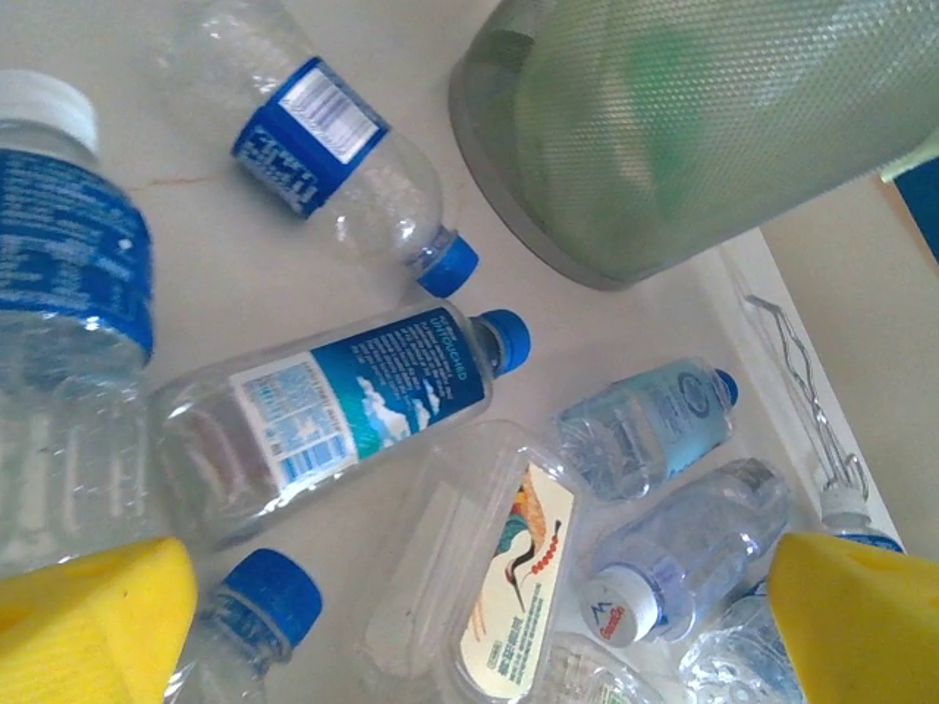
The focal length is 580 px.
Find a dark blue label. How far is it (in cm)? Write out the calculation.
Location: (308, 138)
Edges: (264, 183), (353, 91)
Size in pixels = √((353 − 264)² + (183 − 91)²) = 128 px
Actual size ≈ 5.3 cm
Depth = focal length × actual size ÷ size in pixels = 580 × 5.3 ÷ 128 = 24.0 cm
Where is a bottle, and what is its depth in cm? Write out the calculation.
Location: (637, 433)
Edges: (627, 378), (678, 474)
Size in pixels = √((678 − 627)² + (474 − 378)²) = 109 px
Actual size ≈ 5.4 cm
Depth = focal length × actual size ÷ size in pixels = 580 × 5.4 ÷ 109 = 28.7 cm
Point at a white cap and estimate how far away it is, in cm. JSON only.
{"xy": [34, 96], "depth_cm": 16.9}
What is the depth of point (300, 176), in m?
0.23
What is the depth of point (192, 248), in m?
0.23
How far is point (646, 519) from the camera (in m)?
0.30
